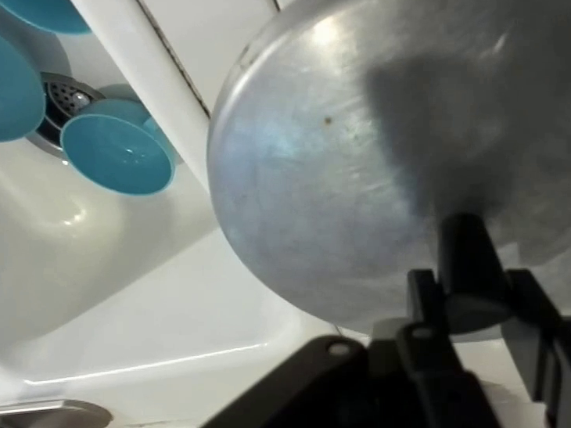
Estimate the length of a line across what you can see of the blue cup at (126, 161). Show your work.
True size ≈ 10.1 cm
Edge pixels: (86, 107), (150, 194)
Apparent size = √((150 − 86)² + (194 − 107)²) = 108 px
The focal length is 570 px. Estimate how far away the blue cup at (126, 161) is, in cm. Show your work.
Distance = focal length × true size ÷ apparent size = 570 × 10.1 ÷ 108 = 53.3 cm
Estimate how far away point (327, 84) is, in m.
0.14
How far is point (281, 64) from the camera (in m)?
0.14
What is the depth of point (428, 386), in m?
0.10
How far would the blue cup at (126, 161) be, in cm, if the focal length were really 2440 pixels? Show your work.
Distance = focal length × true size ÷ apparent size = 2440 × 10.1 ÷ 108 = 228.2 cm
